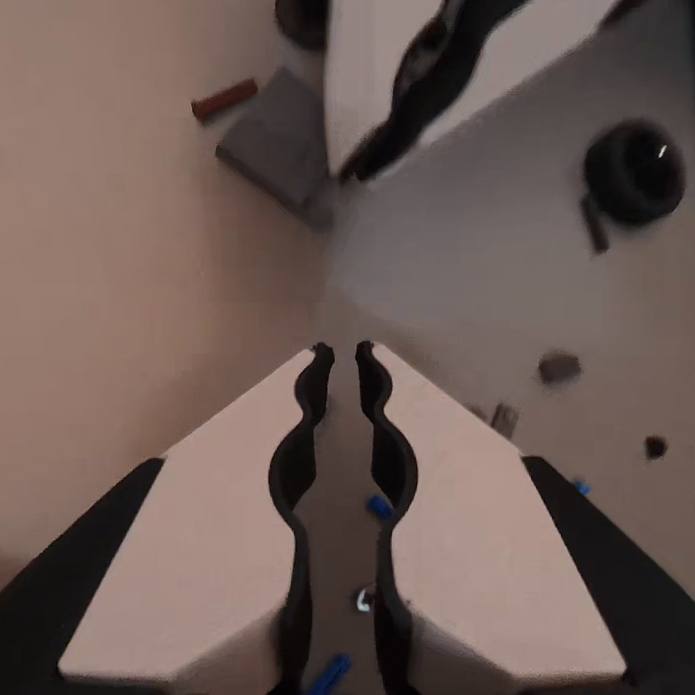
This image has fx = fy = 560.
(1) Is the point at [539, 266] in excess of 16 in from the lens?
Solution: No.
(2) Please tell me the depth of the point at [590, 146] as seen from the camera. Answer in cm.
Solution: 25.8 cm.
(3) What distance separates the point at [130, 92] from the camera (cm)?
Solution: 18.7 cm.
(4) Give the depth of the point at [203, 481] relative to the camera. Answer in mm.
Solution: 88 mm.
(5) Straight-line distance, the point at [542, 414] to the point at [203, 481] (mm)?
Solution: 161 mm.
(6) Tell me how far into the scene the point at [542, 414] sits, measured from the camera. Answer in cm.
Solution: 21.5 cm.
